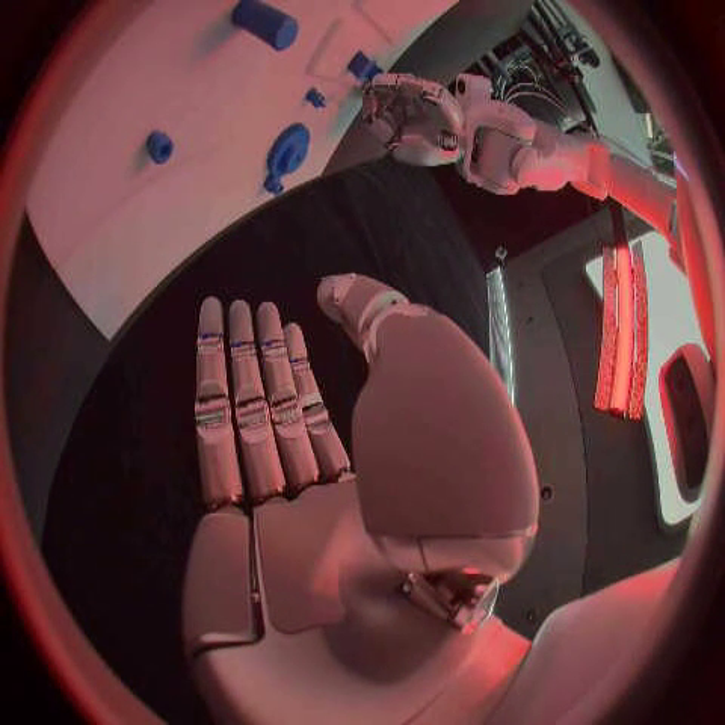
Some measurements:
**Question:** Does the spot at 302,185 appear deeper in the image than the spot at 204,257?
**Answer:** yes

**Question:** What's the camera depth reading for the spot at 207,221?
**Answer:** about 16.1cm

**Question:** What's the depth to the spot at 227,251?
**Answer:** about 21.1cm

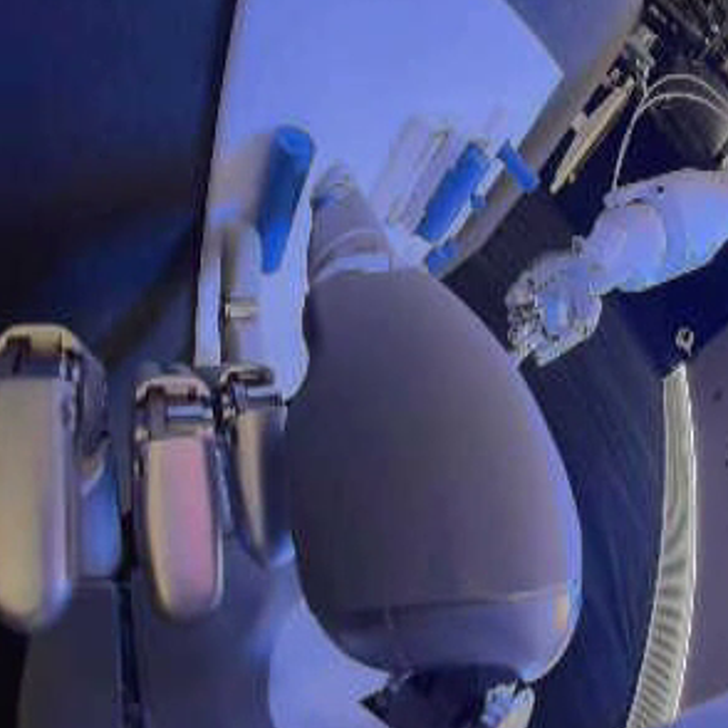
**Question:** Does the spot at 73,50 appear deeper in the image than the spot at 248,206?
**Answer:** no

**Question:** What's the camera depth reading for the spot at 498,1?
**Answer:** about 13.5cm

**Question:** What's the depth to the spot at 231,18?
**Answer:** about 7.0cm

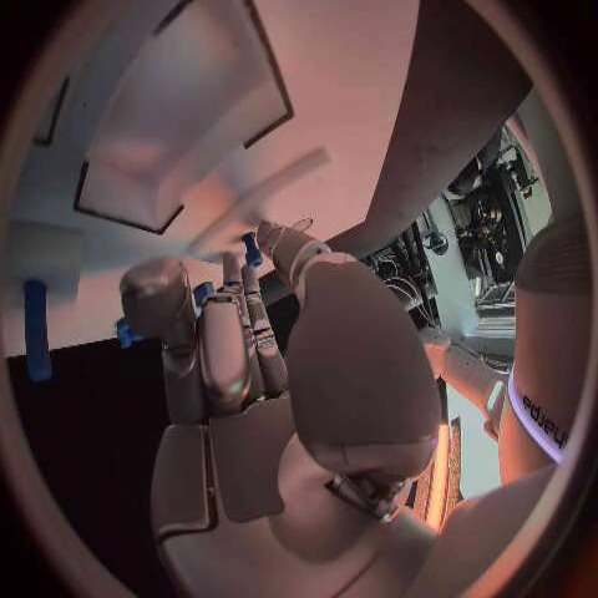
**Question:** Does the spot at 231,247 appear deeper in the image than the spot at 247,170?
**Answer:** yes

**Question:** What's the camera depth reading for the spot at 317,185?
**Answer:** about 10.7cm

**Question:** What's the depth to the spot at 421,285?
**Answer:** about 53.2cm

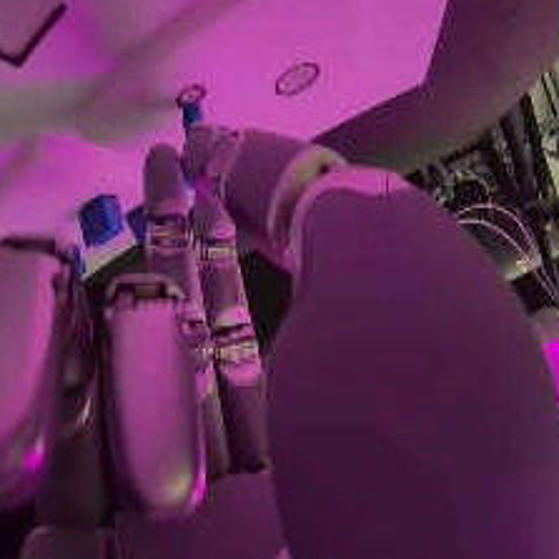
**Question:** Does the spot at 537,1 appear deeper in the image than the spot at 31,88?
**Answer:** yes

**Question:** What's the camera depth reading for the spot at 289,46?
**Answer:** about 12.4cm

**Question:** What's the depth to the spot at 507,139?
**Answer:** about 50.8cm

